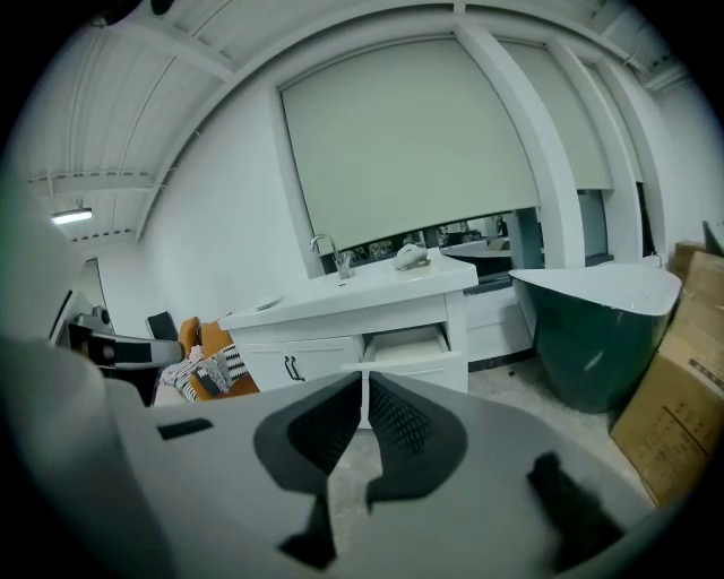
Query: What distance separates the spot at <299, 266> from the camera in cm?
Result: 105.8 cm
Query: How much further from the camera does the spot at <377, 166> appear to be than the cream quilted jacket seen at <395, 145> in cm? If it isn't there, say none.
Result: none
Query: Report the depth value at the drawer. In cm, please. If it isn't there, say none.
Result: 54.4 cm
